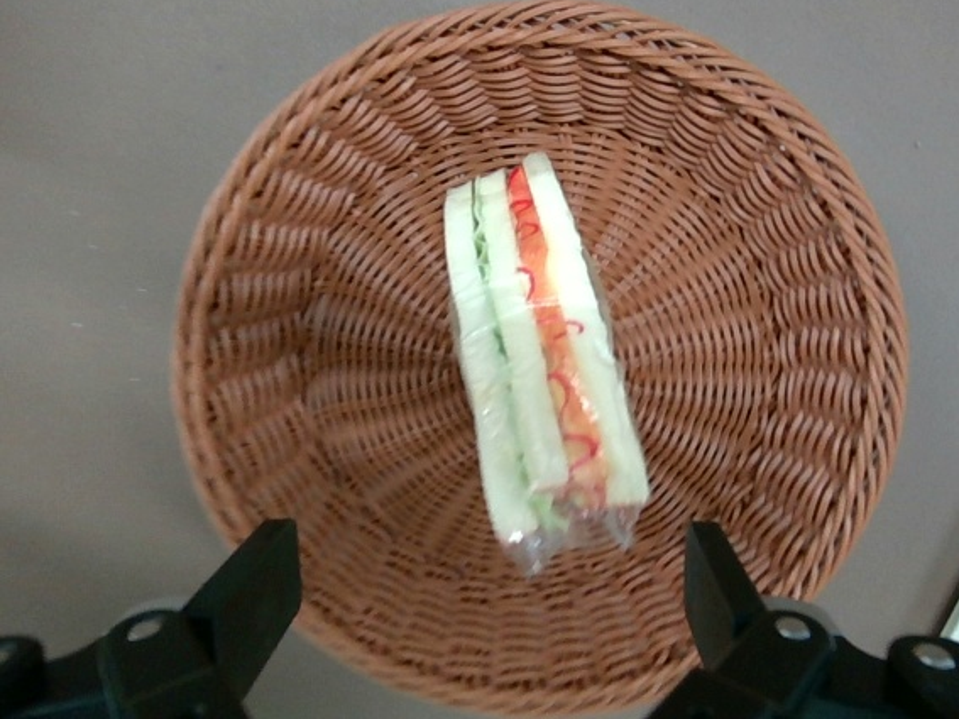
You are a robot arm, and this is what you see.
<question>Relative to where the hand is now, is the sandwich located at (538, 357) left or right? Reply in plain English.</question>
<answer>Right for the sandwich located at (538, 357).</answer>
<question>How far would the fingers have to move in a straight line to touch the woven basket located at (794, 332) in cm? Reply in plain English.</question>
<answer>I'd put it at 18.3 centimetres.</answer>
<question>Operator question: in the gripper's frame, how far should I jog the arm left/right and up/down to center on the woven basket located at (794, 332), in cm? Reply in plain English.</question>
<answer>It's 12.3 centimetres right and 2.6 centimetres up.</answer>
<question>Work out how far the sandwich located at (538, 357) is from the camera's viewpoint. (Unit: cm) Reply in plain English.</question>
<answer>Estimated at 20.4 centimetres.</answer>
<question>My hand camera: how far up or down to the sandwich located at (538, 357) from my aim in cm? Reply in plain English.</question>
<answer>That's 3.4 centimetres up, gripper frame.</answer>
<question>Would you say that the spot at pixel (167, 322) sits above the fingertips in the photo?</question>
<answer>Yes.</answer>
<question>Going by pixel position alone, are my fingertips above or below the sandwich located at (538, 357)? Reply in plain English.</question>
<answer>The fingertips appear below the sandwich located at (538, 357) in the image.</answer>
